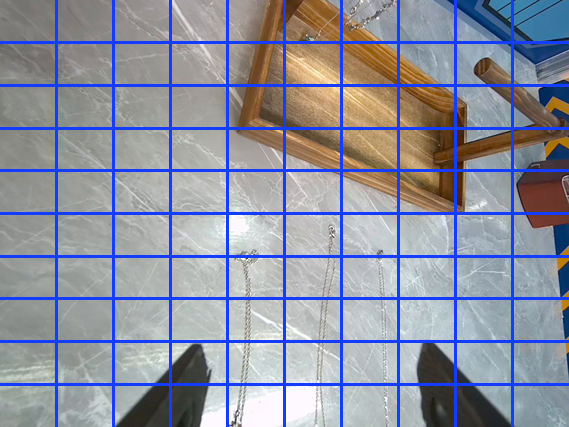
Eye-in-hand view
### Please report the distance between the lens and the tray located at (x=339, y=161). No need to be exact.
Depth: 29 cm.

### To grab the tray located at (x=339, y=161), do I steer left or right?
Pretty sure it's right.

